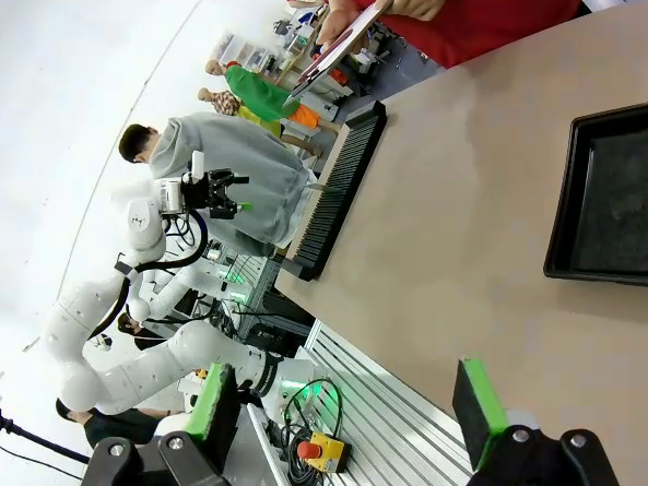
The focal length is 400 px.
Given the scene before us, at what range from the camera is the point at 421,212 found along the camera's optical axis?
654mm

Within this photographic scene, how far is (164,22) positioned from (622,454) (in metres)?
5.412

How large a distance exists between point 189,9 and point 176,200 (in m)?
4.625

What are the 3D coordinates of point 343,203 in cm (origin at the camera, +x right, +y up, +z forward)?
(4.6, 9.4, 93.3)

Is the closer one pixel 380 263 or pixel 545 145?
pixel 545 145

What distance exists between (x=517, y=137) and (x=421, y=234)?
8.67 inches

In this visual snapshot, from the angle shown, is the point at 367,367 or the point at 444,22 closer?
the point at 444,22

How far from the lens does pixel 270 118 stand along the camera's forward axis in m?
4.194

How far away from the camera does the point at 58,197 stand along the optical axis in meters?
4.206

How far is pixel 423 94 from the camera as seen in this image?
32.49 inches

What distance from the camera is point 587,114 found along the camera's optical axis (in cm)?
38.5

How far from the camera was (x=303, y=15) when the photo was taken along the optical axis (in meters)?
4.166

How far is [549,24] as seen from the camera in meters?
0.591

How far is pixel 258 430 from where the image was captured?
1097 millimetres

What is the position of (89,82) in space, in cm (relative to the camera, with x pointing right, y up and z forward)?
(-292.3, 201.5, 401.6)

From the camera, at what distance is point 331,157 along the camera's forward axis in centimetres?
123.2

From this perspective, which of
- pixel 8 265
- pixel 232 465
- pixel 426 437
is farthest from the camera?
pixel 8 265

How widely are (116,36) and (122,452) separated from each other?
5363mm

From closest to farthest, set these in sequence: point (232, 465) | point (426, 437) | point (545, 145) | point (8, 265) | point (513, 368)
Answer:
point (513, 368)
point (545, 145)
point (426, 437)
point (232, 465)
point (8, 265)

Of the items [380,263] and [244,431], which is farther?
[244,431]

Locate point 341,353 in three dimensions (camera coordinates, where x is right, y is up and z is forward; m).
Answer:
(0.045, -0.285, 0.993)

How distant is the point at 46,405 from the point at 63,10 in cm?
470.5
